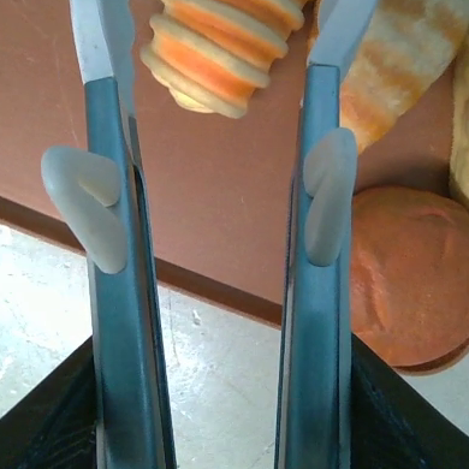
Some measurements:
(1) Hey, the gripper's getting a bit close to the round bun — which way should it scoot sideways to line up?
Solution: right
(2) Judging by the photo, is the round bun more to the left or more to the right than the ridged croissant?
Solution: right
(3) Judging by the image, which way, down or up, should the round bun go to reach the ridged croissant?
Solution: up
